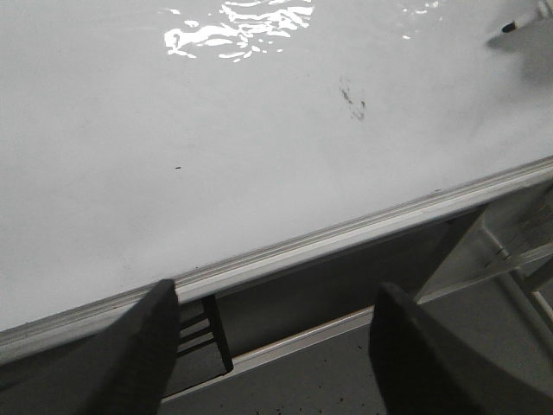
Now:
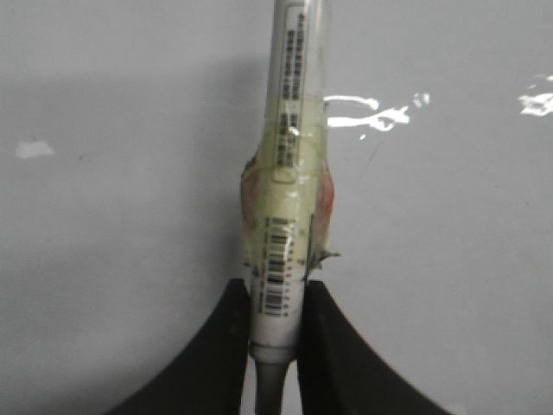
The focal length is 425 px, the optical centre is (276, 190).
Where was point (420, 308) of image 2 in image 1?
[243, 162]
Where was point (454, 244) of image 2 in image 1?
[258, 111]
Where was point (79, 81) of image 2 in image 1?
out of view
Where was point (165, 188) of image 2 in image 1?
[18, 101]
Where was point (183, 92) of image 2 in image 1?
[12, 20]
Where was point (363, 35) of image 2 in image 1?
out of view
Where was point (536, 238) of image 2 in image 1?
[314, 98]
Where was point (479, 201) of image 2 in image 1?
[269, 77]
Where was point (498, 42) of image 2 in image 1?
out of view
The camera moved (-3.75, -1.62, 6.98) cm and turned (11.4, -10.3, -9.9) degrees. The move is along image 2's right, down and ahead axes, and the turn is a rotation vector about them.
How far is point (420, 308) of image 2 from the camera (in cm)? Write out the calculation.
Match in image 1: (243, 162)
Lens distortion: small
Without the rotation = (243, 162) rotated by (-11.4, 10.3, 9.9) degrees = (318, 248)
Shift in x = 318 − 420 = -102 px
Pixels from centre = 318 − 276 = 42 px
Depth = (focal length × move right − pixels from centre × move ahead) ÷ shift = (425 × (-3.75) − 42 × 6.98) ÷ (-102) = (-1593.75 − 293.16) ÷ (-102) = -1886.91 ÷ (-102) = 18.5 cm
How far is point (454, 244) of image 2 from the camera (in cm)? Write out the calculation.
Match in image 1: (258, 111)
Lens distortion: small
Without the rotation = (258, 111) rotated by (-11.4, 10.3, 9.9) degrees = (341, 201)
Shift in x = 341 − 454 = -113 px
Pixels from centre = 341 − 276 = 65 px
Depth = (focal length × move right − pixels from centre × move ahead) ÷ shift = (425 × (-3.75) − 65 × 6.98) ÷ (-113) = (-1593.75 − 453.7) ÷ (-113) = -2047.45 ÷ (-113) = 18.1 cm
